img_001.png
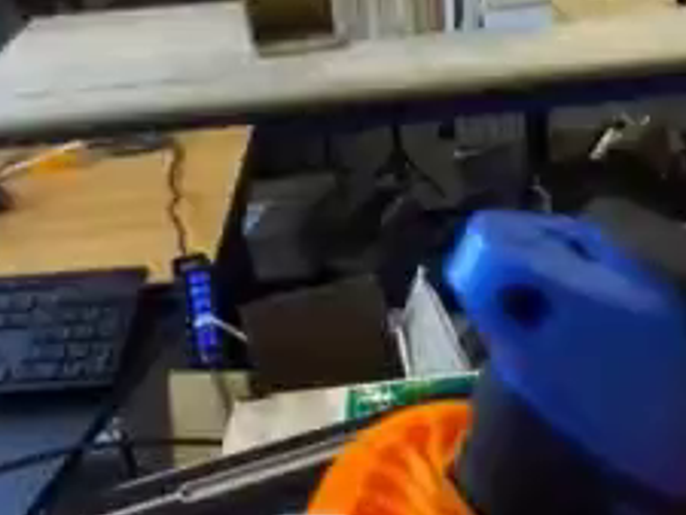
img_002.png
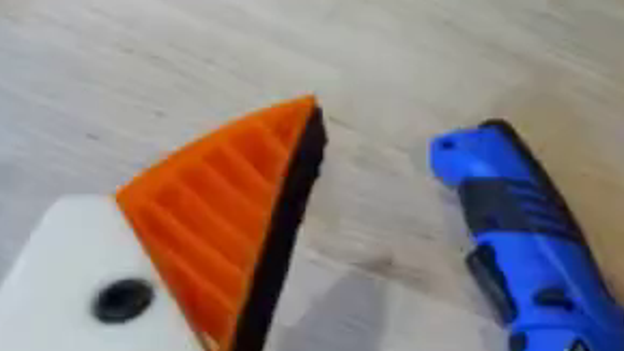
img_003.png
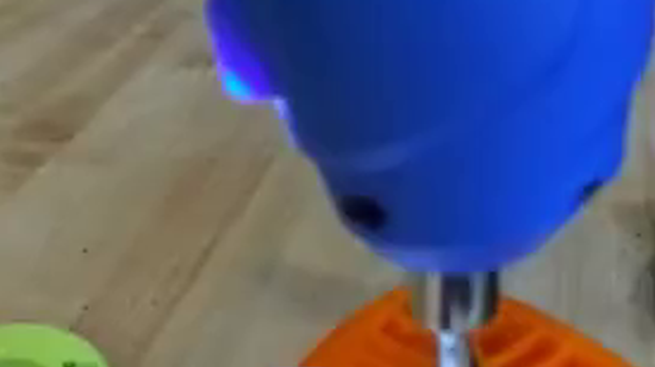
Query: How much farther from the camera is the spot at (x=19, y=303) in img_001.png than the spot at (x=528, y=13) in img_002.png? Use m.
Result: 0.54 m
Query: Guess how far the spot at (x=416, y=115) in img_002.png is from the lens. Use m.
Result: 0.40 m
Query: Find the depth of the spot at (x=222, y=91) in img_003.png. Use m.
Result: 0.65 m
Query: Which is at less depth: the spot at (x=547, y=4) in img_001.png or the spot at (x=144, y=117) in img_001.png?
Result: the spot at (x=144, y=117) in img_001.png
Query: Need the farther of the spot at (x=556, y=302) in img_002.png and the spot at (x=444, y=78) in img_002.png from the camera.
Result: the spot at (x=444, y=78) in img_002.png
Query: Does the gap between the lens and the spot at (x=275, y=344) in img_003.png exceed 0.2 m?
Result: yes
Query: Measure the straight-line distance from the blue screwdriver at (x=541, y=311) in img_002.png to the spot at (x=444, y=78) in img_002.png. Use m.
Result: 0.14 m
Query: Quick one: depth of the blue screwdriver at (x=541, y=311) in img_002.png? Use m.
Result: 0.32 m
